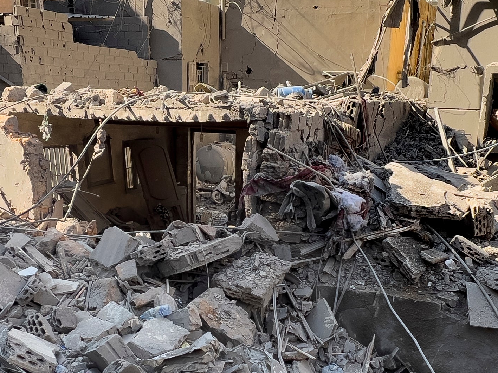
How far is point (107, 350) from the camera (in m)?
4.203
